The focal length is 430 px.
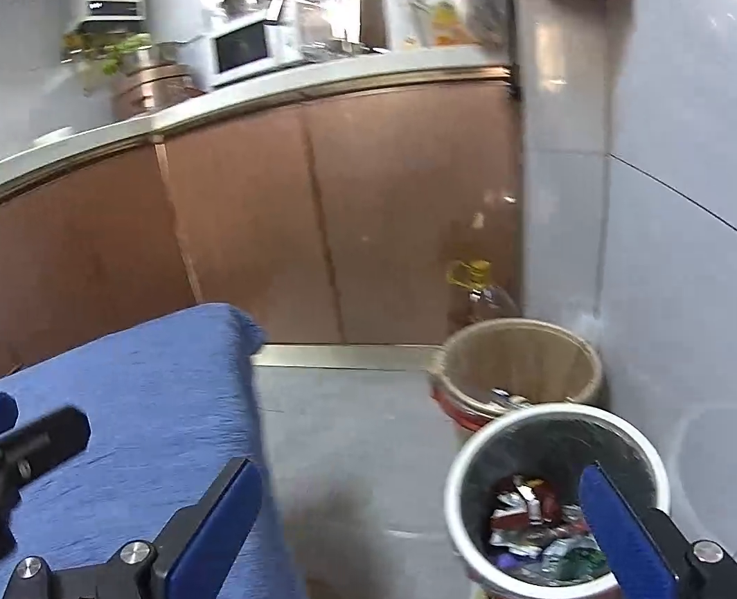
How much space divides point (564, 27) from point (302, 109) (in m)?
0.57

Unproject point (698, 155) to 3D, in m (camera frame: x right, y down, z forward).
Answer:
(0.292, -0.144, 0.287)

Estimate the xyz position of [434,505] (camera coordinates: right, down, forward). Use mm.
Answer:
(118, 386, 726)

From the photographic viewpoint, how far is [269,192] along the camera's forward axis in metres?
0.99

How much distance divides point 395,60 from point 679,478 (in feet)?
2.80

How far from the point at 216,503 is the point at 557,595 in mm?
358

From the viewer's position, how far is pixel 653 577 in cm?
5.5

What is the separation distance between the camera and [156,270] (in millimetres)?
1037

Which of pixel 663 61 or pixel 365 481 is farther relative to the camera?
pixel 365 481

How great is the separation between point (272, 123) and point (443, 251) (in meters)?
0.49

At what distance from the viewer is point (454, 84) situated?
30.55 inches

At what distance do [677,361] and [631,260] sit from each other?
0.671 feet

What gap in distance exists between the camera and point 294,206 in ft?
3.26

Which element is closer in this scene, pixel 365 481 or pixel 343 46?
pixel 365 481

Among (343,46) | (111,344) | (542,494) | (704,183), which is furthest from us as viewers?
(343,46)

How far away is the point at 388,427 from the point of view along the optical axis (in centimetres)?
94.2

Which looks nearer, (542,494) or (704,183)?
(704,183)

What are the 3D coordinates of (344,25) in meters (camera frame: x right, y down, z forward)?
(-0.109, -0.927, 1.227)

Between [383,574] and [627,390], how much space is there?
1.632ft

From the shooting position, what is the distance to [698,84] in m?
0.26

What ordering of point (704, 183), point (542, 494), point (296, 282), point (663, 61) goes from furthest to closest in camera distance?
point (296, 282) → point (542, 494) → point (663, 61) → point (704, 183)

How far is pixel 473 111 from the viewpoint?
0.79 meters

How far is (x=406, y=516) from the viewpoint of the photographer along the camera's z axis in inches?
28.14
